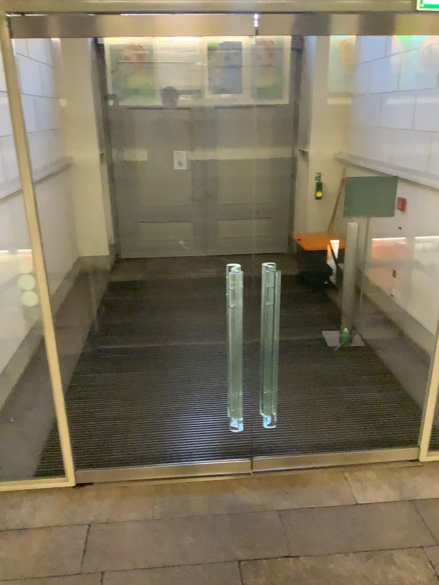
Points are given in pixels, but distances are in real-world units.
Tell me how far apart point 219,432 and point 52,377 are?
1506 mm

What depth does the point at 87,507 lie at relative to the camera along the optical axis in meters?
3.19

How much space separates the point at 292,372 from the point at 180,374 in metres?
1.11

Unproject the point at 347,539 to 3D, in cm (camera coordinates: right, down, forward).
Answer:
(78, 152, 292)

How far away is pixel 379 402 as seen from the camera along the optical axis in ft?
14.0

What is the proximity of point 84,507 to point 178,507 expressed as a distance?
616mm

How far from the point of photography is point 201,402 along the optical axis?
14.3ft

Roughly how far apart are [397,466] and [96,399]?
2.57m

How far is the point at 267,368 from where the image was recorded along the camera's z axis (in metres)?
4.87

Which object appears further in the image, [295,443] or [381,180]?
[381,180]

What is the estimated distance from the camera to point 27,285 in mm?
4805

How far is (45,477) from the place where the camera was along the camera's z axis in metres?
3.44

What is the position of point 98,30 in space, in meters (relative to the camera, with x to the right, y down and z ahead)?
(-0.62, -1.32, 2.49)

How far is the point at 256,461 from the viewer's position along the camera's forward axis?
3.53m

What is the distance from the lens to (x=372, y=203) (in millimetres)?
4891

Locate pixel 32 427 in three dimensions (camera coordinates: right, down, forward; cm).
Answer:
(-153, 116, 398)

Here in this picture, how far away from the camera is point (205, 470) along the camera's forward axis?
349 cm

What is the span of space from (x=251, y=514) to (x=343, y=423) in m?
1.26

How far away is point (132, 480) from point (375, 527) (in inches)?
64.3
